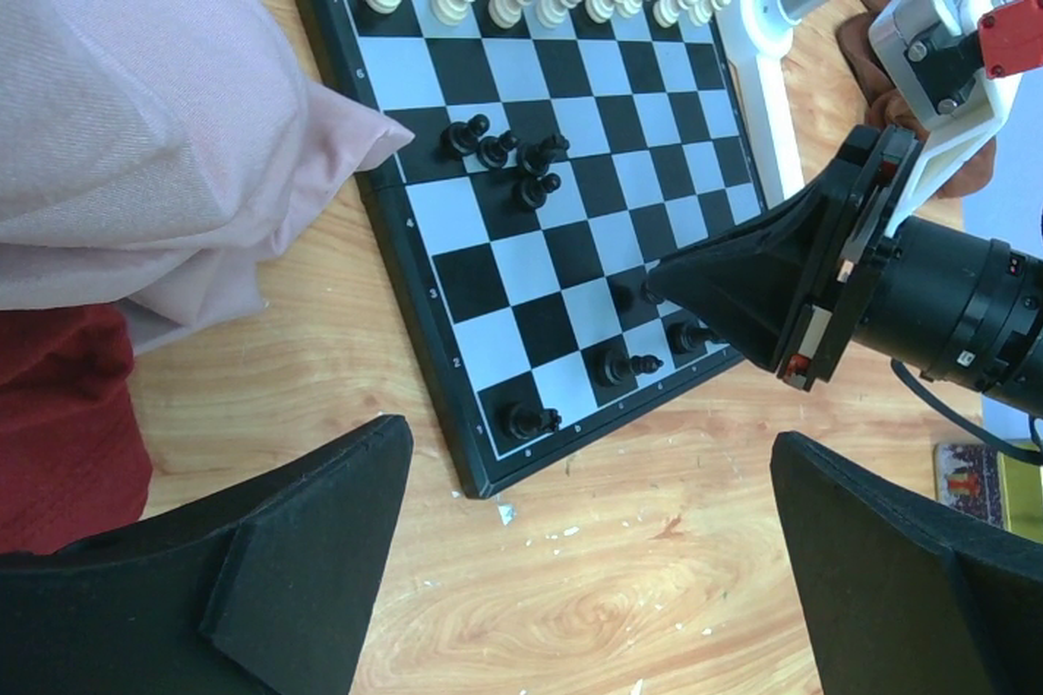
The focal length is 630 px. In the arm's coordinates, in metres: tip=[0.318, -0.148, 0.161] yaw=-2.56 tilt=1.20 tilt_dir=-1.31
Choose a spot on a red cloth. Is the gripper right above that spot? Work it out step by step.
Red cloth: pixel (56, 468)
Going straight down, the gripper lands at: (363, 457)
Gap right in the image: about -0.099 m
Gap up in the image: about -0.010 m
Image right, in the arm's axes = (cos(yaw), sin(yaw)) = (cos(-2.56), sin(-2.56)) = (-0.836, -0.549)
Image up, in the arm's axes = (-sin(yaw), cos(yaw)) = (0.549, -0.836)
Move = gap right * image right + gap up * image up = -0.099 * (-0.836, -0.549) + (-0.010) * (0.549, -0.836) = (0.077, 0.063) m
Target = tip + move = (0.318, -0.148) + (0.077, 0.063) = (0.395, -0.085) m
Length of the move = sqrt(0.077^2 + 0.063^2) = 0.099 m
Lined up (within 0.02 m)? 0.099 >= 0.02, so no
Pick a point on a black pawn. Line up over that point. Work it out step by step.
Black pawn: pixel (461, 138)
Going straight down, the gripper lands at: (363, 457)
Gap right in the image: about 0.021 m
Gap up in the image: about 0.143 m
Image right, in the arm's axes = (cos(yaw), sin(yaw)) = (cos(-2.56), sin(-2.56)) = (-0.836, -0.549)
Image up, in the arm's axes = (-sin(yaw), cos(yaw)) = (0.549, -0.836)
Move = gap right * image right + gap up * image up = 0.021 * (-0.836, -0.549) + 0.143 * (0.549, -0.836) = (0.061, -0.131) m
Target = tip + move = (0.318, -0.148) + (0.061, -0.131) = (0.379, -0.279) m
Length of the move = sqrt(0.061^2 + (-0.131)^2) = 0.145 m
Lined up before moving (within 0.02 m)? 0.145 >= 0.02, so no
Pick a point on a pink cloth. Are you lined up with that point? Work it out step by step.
Pink cloth: pixel (158, 149)
Going straight down, the gripper lands at: (363, 457)
Gap right in the image: about -0.090 m
Gap up in the image: about 0.043 m
Image right, in the arm's axes = (cos(yaw), sin(yaw)) = (cos(-2.56), sin(-2.56)) = (-0.836, -0.549)
Image up, in the arm's axes = (-sin(yaw), cos(yaw)) = (0.549, -0.836)
Move = gap right * image right + gap up * image up = -0.090 * (-0.836, -0.549) + 0.043 * (0.549, -0.836) = (0.099, 0.013) m
Target = tip + move = (0.318, -0.148) + (0.099, 0.013) = (0.417, -0.135) m
Length of the move = sqrt(0.099^2 + 0.013^2) = 0.100 m
Lined up (within 0.02 m)? 0.100 >= 0.02, so no
